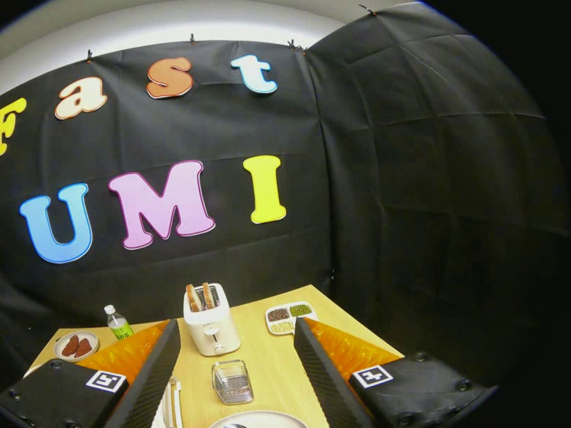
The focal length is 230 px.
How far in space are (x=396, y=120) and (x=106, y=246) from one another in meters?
1.216

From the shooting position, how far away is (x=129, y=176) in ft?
2.204

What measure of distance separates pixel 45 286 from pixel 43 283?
0.016 meters

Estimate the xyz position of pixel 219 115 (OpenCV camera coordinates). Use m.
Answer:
(-0.245, -0.467, 0.849)

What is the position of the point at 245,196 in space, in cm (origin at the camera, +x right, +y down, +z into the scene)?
(-15.3, -8.1, 89.8)

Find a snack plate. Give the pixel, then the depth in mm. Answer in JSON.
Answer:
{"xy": [76, 345], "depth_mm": 398}

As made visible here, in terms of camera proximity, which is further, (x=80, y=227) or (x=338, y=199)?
(x=338, y=199)

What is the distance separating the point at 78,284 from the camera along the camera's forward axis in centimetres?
56.2

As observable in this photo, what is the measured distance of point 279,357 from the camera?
49.2 cm

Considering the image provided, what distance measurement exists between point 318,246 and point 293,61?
114.2cm

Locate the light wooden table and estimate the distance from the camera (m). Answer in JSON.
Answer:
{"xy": [275, 378], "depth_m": 0.412}

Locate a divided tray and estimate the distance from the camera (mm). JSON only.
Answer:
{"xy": [289, 316], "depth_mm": 670}

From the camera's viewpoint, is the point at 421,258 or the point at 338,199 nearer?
the point at 421,258

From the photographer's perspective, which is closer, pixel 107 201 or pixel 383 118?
pixel 107 201

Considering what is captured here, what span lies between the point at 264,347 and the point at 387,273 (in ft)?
2.168

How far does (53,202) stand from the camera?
1.703 feet

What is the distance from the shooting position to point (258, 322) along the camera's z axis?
670 mm

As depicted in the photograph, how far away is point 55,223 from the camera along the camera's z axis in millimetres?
524

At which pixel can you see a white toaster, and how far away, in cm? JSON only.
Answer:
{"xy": [211, 321], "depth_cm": 47.5}

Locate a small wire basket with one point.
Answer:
[233, 382]

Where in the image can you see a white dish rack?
(171, 414)

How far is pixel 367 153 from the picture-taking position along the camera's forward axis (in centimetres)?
94.6

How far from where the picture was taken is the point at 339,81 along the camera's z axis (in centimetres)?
93.7
